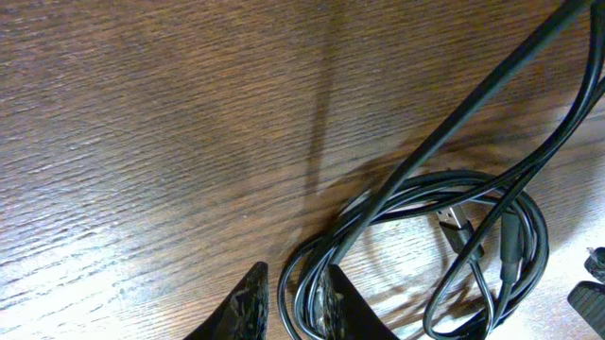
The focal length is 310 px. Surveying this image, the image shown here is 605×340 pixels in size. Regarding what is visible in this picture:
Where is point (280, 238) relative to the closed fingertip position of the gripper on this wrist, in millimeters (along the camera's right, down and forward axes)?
(-8, -6, 30)

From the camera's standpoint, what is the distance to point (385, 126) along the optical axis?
0.114m

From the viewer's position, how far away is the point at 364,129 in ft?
0.369

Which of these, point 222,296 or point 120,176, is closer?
point 120,176

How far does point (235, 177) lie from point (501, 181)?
0.101 metres

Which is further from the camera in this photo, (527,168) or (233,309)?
(527,168)

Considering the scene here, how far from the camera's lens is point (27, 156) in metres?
0.090

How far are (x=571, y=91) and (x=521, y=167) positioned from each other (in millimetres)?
44

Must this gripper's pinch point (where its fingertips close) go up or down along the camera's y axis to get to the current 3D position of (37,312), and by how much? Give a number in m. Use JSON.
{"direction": "down", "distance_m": 0.019}

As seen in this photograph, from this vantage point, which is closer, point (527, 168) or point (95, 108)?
point (95, 108)

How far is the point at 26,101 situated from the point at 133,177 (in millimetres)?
34

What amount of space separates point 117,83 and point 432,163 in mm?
116

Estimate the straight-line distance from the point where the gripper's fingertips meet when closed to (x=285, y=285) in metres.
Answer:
0.042

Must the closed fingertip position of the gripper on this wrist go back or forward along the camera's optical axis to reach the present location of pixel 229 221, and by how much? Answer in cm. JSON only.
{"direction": "forward", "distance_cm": 2.1}

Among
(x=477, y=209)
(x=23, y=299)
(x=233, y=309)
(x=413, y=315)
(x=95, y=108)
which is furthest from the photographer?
(x=413, y=315)

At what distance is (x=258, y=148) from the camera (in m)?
0.106

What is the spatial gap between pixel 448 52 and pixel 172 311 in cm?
14.8

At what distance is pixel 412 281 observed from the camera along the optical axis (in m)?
0.156

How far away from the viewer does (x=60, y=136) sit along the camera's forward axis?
0.296 ft

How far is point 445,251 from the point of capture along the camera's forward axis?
152 millimetres

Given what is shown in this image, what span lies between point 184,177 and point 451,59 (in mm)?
102

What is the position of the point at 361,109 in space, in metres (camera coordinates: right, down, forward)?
(0.021, -0.022, 0.109)

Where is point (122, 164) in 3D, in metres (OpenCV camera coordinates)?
(-0.058, -0.002, 0.098)

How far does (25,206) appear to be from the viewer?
96 millimetres

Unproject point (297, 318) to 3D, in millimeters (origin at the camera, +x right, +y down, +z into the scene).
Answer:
(-3, 66, 137)

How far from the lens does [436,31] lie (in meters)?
0.103

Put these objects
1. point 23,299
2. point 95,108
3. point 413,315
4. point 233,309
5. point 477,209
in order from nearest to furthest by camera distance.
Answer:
1. point 233,309
2. point 95,108
3. point 23,299
4. point 477,209
5. point 413,315
